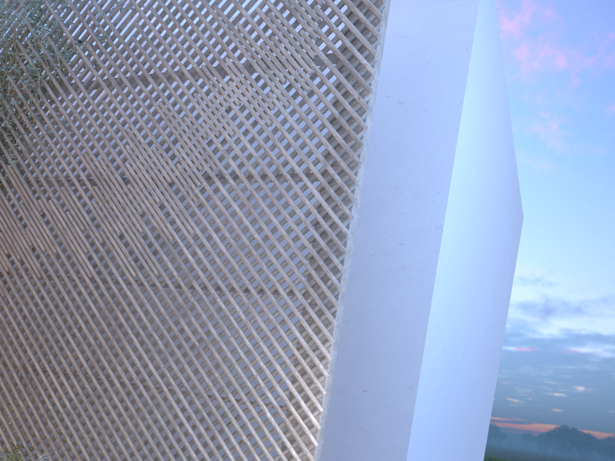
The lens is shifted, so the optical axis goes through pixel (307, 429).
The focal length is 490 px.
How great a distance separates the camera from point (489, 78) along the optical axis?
14.7 feet

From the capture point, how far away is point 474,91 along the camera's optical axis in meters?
4.06

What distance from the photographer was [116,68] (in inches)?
148

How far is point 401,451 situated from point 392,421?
0.25m

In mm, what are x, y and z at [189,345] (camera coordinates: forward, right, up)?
(4941, -1180, 837)

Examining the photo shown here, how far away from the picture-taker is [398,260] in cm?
401

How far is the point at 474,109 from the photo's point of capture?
415cm

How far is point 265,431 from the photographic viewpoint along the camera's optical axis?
3.28m

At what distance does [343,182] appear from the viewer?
3.13 metres

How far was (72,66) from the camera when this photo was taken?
4.01 meters

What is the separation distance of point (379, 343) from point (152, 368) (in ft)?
5.89

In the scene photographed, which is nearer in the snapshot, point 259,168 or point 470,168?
point 470,168

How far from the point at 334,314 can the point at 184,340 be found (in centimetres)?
111

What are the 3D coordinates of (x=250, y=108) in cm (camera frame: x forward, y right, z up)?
(336, -39, 218)

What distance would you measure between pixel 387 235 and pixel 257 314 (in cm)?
147

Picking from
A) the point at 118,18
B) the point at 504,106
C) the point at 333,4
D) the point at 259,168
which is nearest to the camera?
the point at 333,4

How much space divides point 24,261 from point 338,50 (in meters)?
2.88

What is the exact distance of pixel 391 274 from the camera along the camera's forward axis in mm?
4030

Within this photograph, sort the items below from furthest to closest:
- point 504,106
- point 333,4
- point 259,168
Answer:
point 504,106 > point 259,168 > point 333,4

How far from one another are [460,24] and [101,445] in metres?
4.28

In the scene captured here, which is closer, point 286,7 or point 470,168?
point 286,7

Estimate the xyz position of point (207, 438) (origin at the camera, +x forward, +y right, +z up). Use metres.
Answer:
(3.44, -0.70, -0.07)

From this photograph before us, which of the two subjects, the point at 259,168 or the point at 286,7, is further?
the point at 259,168
